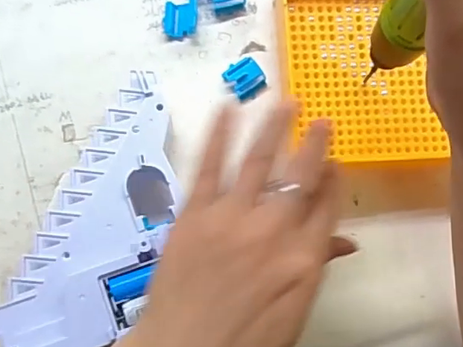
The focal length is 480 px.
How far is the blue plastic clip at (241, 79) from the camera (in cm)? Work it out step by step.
Edge pixels: (230, 63), (255, 97)
Actual size: about 3.0 cm
Apparent size = sqrt((255 - 230)^2 + (97 - 63)^2) = 42 px
Depth = focal length * actual size / apparent size = 480 * 3.0 / 42 = 34.3 cm
